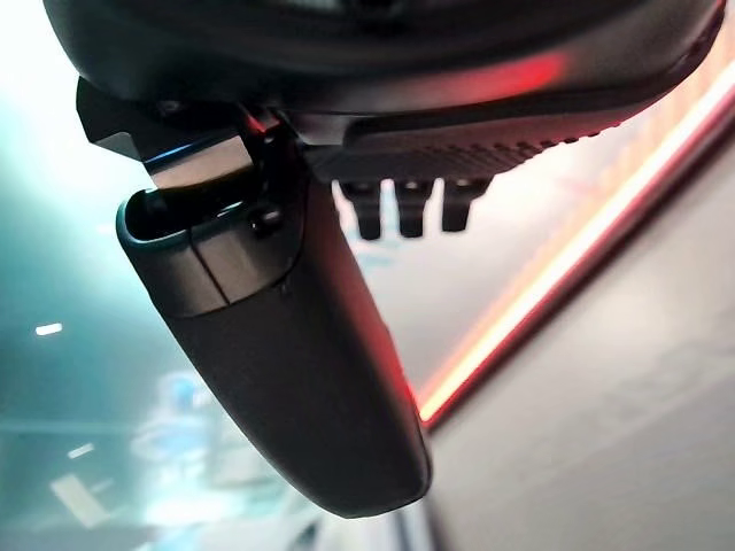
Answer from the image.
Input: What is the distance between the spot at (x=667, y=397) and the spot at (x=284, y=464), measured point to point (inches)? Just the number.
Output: 28.9
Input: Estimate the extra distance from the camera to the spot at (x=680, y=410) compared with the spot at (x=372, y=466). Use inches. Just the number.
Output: 18.8
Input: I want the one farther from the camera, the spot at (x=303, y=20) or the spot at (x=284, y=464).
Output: spot at (x=284, y=464)
